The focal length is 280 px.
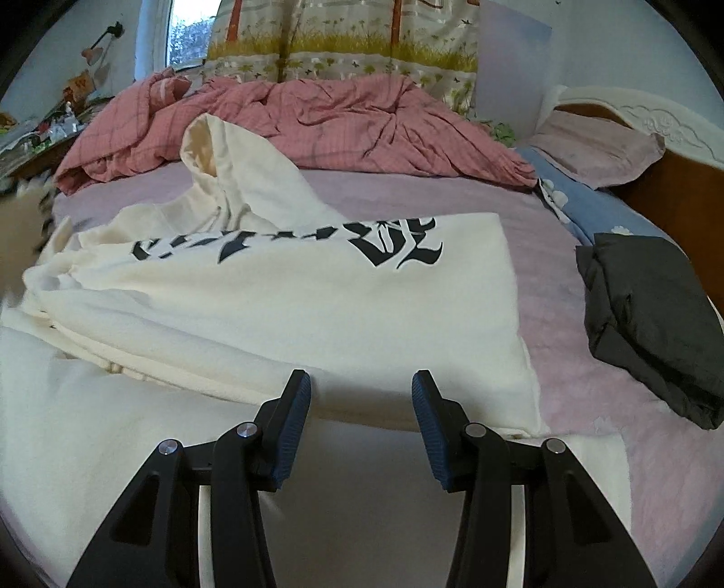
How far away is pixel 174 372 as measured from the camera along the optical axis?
0.398 feet

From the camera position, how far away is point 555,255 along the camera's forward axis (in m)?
0.34

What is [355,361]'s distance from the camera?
15.7 centimetres

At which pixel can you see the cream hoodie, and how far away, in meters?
(281, 294), 0.185 meters

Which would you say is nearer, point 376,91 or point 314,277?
point 314,277

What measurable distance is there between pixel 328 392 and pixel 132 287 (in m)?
0.19

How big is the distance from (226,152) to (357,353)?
38.4 cm

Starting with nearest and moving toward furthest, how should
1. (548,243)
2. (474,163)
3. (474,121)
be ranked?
1. (548,243)
2. (474,163)
3. (474,121)

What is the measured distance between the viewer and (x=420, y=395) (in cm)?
10.6

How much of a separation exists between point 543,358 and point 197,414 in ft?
0.82

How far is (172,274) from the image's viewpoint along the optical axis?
17.9 centimetres

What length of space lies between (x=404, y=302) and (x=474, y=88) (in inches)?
51.95

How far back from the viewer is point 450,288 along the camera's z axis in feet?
0.64

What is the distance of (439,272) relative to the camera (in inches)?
7.95

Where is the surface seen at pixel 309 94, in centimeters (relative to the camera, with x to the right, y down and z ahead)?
(-13.8, -56.4, 57.6)

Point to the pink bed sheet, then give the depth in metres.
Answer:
(565, 316), 0.244 metres

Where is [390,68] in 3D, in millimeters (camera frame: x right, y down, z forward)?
(121, -986, 835)

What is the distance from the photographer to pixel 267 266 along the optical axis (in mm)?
190

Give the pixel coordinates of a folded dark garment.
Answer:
(652,326)

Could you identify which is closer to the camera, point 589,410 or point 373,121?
point 589,410
